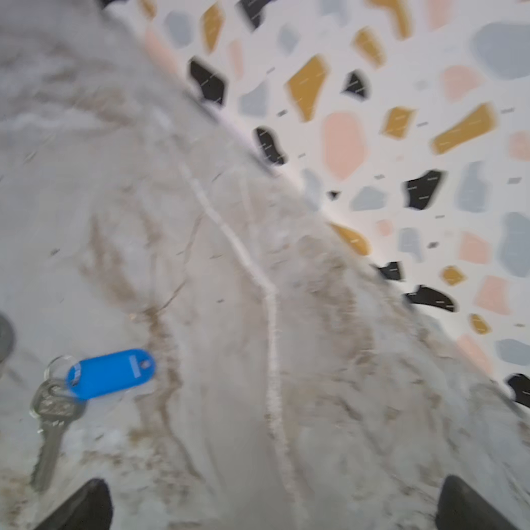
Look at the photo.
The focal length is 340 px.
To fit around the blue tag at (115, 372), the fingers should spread 2.1 cm.
